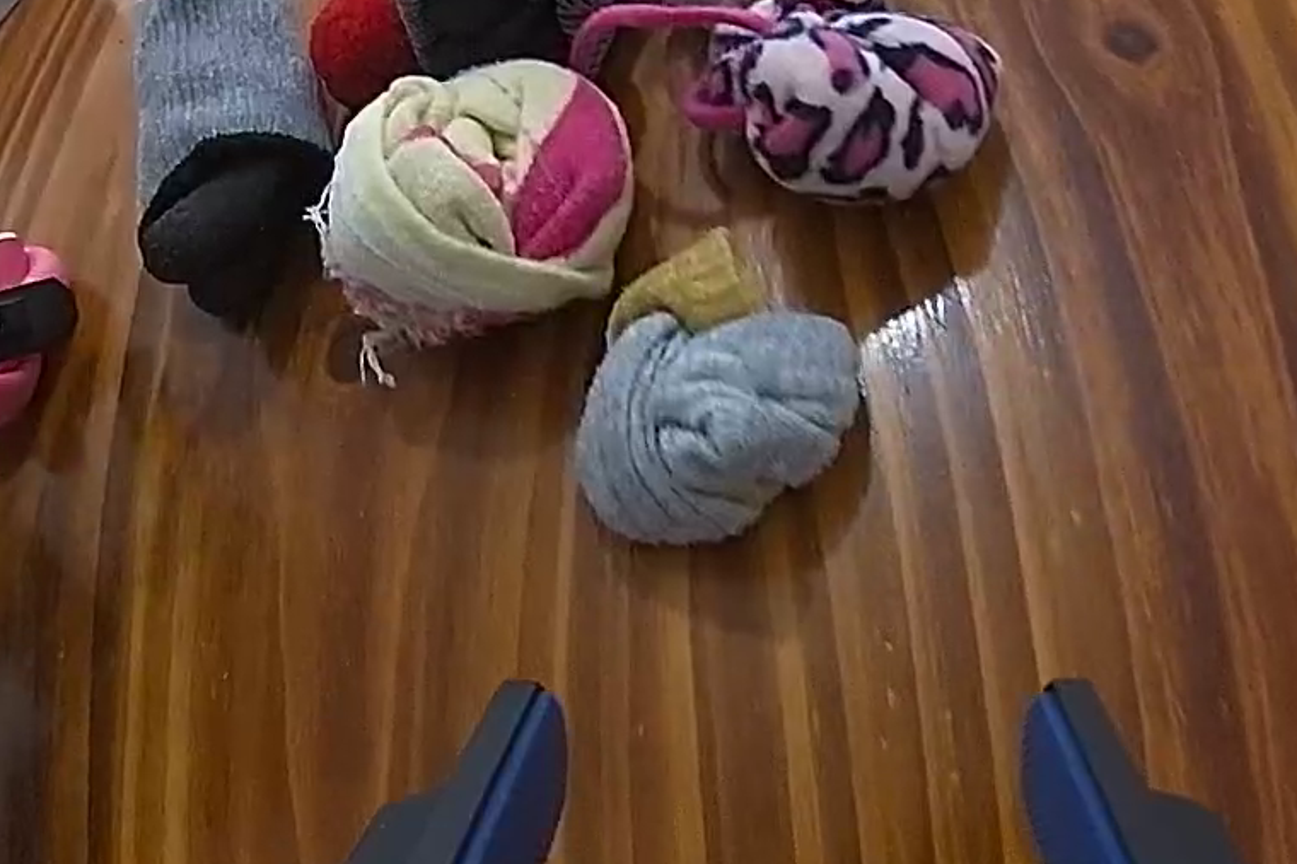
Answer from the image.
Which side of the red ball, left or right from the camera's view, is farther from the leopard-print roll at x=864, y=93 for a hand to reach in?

left

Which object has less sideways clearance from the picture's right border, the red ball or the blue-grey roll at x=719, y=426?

the blue-grey roll

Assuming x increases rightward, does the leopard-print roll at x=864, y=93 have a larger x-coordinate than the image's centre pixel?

yes

